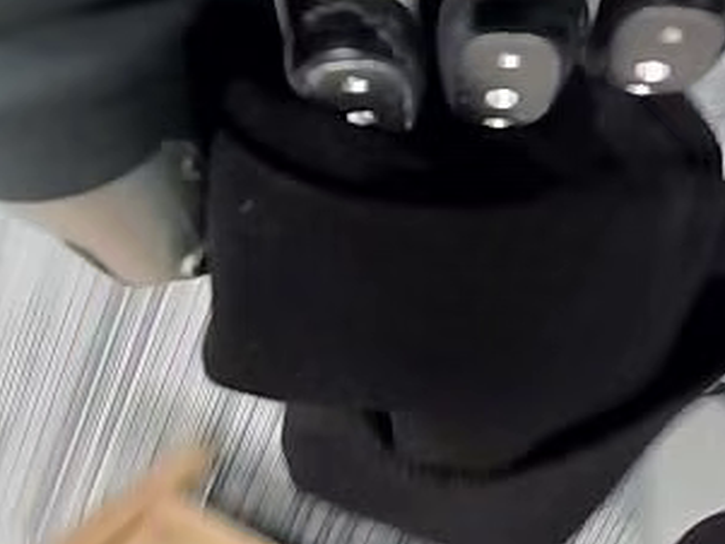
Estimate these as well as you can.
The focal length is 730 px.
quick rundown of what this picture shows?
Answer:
A close-up of a large dark item below three shiny gripper fingertips, with a pale striped surface behind it and a blurry light-brown piece at the bottom left.
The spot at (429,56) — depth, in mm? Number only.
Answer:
96
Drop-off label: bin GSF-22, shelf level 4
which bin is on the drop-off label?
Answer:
The label says bin GSF-22.
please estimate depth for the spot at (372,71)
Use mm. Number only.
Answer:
87
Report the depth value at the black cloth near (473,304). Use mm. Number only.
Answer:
103
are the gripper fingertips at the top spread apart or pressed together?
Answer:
Spread apart
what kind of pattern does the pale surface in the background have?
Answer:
It has thin dark lines running roughly parallel across it.
